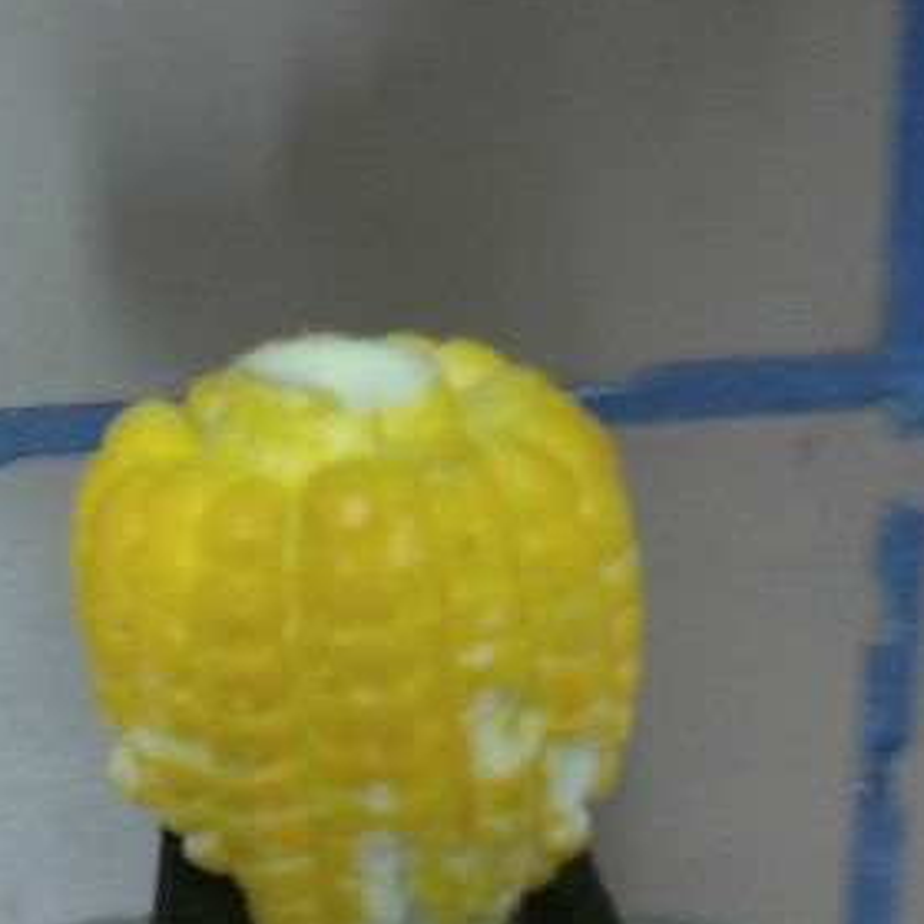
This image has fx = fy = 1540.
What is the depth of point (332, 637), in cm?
11.9
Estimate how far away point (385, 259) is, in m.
0.23
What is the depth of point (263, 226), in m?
0.23
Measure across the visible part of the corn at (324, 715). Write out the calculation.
Real size ~ 4.5 cm
Opposite edges: (104, 715), (630, 715)
Apparent size = 630 - 104 = 526 px
